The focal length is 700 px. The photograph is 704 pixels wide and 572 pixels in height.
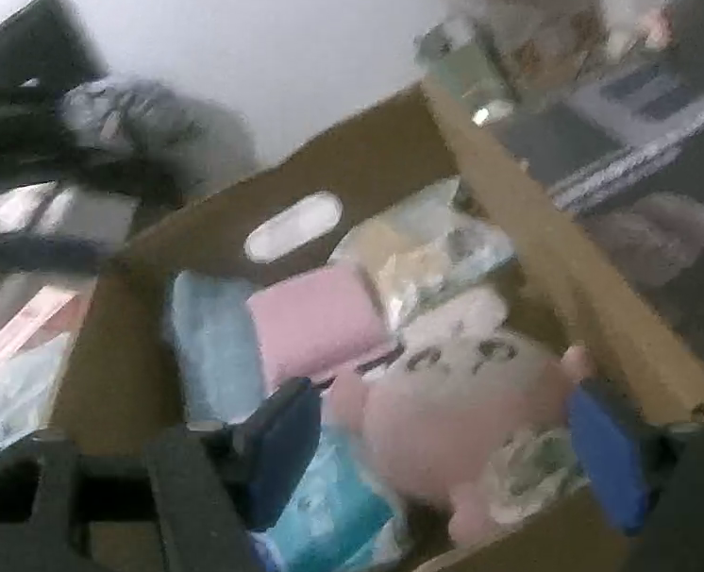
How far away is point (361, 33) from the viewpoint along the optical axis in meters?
2.053

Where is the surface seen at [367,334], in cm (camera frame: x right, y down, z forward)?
(1.0, 3.1, 44.7)

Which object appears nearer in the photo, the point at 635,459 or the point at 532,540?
the point at 635,459

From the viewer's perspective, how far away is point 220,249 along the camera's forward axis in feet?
1.804

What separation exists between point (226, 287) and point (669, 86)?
1.614 ft

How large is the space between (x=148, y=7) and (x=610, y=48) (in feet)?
4.403

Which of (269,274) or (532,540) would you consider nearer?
(532,540)

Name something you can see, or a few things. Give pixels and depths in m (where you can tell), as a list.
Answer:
- open cardboard box (509, 210)
- pink plush toy (443, 398): 0.297 m

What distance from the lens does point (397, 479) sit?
31.3cm

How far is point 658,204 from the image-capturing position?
1.728ft

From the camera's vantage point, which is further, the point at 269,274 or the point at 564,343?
the point at 269,274

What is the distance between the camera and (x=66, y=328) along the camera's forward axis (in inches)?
28.79

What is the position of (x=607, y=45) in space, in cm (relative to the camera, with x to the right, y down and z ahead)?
(67.6, -64.4, 172.5)

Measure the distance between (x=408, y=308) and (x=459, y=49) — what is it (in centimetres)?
151.9

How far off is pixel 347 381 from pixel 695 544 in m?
0.293

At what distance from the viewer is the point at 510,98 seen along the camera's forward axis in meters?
1.830

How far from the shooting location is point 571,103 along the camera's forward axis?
29.18 inches

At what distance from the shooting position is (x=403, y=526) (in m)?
0.309
